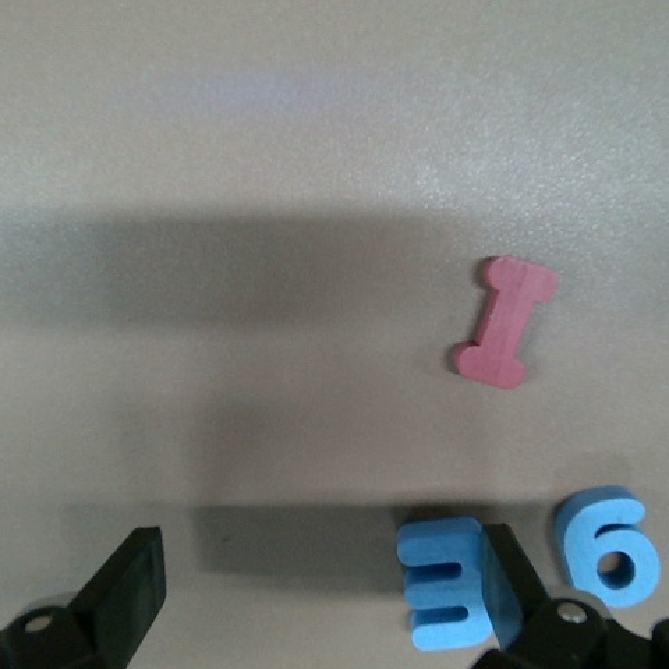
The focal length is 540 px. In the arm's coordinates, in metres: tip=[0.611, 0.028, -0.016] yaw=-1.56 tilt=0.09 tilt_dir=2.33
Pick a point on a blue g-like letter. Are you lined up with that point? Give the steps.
Blue g-like letter: pixel (606, 545)
Where the gripper would land: (322, 533)
Gap right in the picture ≈ 0.077 m
Gap up in the picture ≈ 0.007 m (measured in the arm's xy plane; from this camera angle, the point appears below the landing spot)
Picture right, in the arm's axes = (cos(yaw), sin(yaw)) = (cos(-1.56), sin(-1.56)) = (0.011, -1.000)
Picture up, in the arm's axes = (-sin(yaw), cos(yaw)) = (1.000, 0.011)
Move = gap right × picture right + gap up × picture up = 0.077 × (0.011, -1.000) + 0.007 × (1.000, 0.011) = (0.008, -0.077) m
New position = tip + move = (0.611, 0.028) + (0.008, -0.077) = (0.619, -0.049) m
Distance to move = √(0.008² + (-0.077)²) = 0.077 m
Lined up (within 0.02 m)? 0.077 ≥ 0.02, so no
